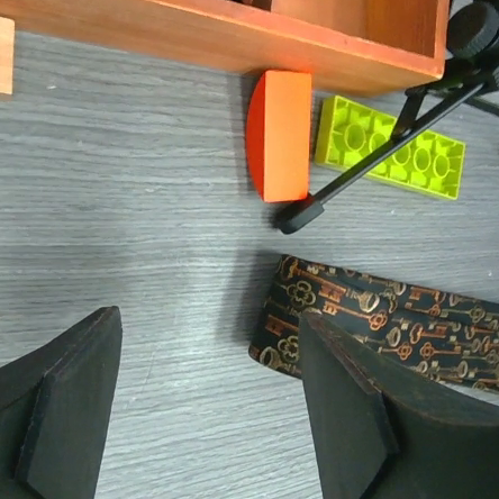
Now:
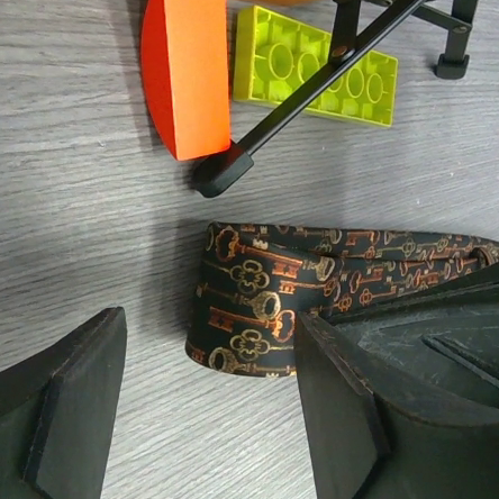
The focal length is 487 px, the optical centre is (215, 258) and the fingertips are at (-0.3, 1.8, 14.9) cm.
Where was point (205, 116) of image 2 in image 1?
[288, 171]
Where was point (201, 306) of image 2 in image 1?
[263, 314]
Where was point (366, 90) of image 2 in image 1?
[433, 166]
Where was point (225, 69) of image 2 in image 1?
[307, 139]
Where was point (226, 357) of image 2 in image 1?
[273, 356]
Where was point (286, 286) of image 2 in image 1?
[329, 307]
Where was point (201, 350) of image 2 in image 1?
[257, 348]
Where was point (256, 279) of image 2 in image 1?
[305, 296]
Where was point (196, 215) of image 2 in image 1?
[276, 248]
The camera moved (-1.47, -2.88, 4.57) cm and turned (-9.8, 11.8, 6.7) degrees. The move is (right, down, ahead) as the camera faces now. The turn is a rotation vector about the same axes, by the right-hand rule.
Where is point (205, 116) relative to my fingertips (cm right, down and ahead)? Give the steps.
Match in image 1: (288, 171)
Lens distortion: small
With the camera's turn undone = (288, 171) rotated by (9.8, -11.8, -6.7) degrees = (172, 80)
Disparity in y = 80 - 116 = -36 px
Pixels from centre = 80 - 258 = -178 px
Depth = (focal length * move down - pixels from centre * move ahead) / disparity = (487 * (-2.88) - (-178) * 4.57) / (-36) = (-1402.56 - (-813.46)) / (-36) = -589.1 / (-36) = 16.4 cm
Right of the camera = (x - centre x) * depth / focal length = (205 - 215) * 16.4 / 487 = -0.3 cm
Down from the camera = (y - centre y) * depth / focal length = (116 - 258) * 16.4 / 487 = -4.8 cm
Offset = (right, down, depth) - fingertips = (-0.3, -4.8, 16.4) - (-0.3, 1.8, 14.9) = (0.0, -6.6, 1.5) cm
Between the fingers? no
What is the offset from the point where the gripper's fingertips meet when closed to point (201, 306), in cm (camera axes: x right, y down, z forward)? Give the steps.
Match in image 1: (263, 314)
Lens distortion: small
With the camera's turn undone = (263, 314) rotated by (9.8, -11.8, -6.7) degrees = (164, 230)
Disparity in y = 230 - 306 = -76 px
Pixels from centre = 230 - 258 = -28 px
Depth = (focal length * move down - pixels from centre * move ahead) / disparity = (487 * (-2.88) - (-28) * 4.57) / (-76) = (-1402.56 - (-127.96)) / (-76) = -1274.6 / (-76) = 16.8 cm
Right of the camera = (x - centre x) * depth / focal length = (201 - 215) * 16.8 / 487 = -0.5 cm
Down from the camera = (y - centre y) * depth / focal length = (306 - 258) * 16.8 / 487 = 1.7 cm
Offset = (right, down, depth) - fingertips = (-0.5, 1.7, 16.8) - (-0.3, 1.8, 14.9) = (-0.2, -0.1, 1.9) cm
Between the fingers? maybe
